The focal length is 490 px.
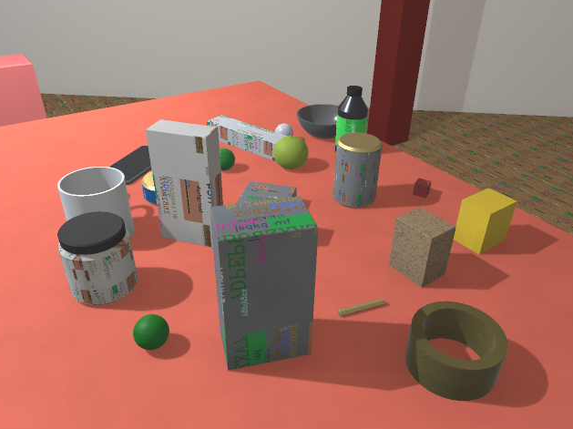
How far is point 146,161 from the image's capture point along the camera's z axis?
0.95 meters

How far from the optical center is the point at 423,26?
253.1cm

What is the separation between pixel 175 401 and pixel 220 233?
18.9cm

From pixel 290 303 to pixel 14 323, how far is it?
34.5 centimetres

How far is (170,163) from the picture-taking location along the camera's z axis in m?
0.68

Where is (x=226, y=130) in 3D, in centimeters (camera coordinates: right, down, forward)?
(-12.6, -17.6, 103.4)

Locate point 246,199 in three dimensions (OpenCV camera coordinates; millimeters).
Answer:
(-65, -25, 797)

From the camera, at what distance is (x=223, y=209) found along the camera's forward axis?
489 millimetres

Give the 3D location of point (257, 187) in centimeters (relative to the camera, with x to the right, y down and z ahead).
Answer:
(-4.9, -4.6, 83.1)

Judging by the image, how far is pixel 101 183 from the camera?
0.76 m

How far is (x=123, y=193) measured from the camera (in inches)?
28.01

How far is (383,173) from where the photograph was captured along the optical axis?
37.20 inches

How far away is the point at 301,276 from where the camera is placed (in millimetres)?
492

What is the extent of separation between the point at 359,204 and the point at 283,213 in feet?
1.19

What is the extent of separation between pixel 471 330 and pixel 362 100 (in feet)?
1.79

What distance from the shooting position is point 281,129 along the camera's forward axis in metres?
1.04

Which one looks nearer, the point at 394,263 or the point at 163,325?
the point at 163,325

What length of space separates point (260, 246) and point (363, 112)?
0.58 metres

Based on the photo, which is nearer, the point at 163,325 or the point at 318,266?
the point at 163,325

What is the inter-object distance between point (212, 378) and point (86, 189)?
385 mm
